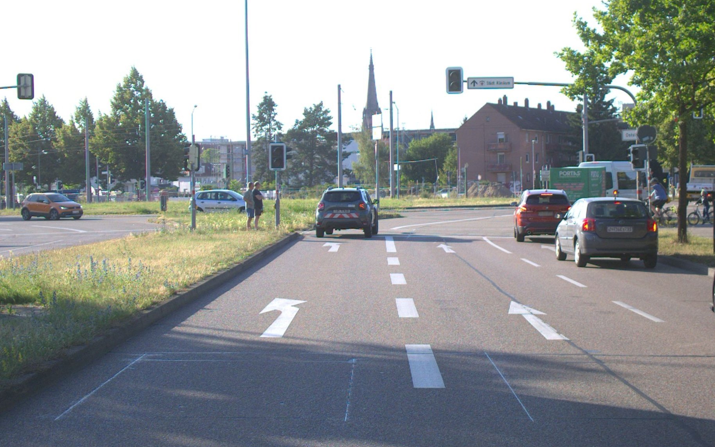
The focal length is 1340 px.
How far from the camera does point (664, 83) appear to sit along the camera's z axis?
31433mm

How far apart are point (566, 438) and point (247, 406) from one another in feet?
7.98

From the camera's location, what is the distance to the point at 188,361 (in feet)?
40.8

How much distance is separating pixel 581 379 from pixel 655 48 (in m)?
21.5

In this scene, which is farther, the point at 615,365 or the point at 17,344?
the point at 615,365

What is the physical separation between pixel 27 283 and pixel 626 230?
1315 centimetres

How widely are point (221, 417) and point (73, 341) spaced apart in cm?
276

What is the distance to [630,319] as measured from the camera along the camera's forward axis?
16.7m

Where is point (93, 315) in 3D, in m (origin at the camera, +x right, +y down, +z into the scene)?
(-2.72, 0.94, 13.77)

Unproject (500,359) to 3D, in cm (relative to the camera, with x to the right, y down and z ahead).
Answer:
(134, 128, 1264)

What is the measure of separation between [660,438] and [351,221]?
34178 mm

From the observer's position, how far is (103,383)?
10855mm

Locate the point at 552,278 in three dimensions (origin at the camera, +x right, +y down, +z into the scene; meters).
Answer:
(3.53, 0.98, 24.31)

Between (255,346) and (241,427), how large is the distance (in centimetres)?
462

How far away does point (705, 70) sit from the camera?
105ft

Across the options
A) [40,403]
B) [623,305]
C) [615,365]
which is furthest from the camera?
[623,305]

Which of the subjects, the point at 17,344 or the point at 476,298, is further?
the point at 476,298

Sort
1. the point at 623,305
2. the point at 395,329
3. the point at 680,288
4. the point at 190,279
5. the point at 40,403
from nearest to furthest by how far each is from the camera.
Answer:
the point at 40,403
the point at 395,329
the point at 623,305
the point at 190,279
the point at 680,288

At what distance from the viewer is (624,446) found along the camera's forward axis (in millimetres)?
8395

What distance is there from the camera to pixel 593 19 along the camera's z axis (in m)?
32.9

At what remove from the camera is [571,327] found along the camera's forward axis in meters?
15.8

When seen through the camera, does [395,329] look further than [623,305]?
No

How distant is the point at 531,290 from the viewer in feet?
69.8
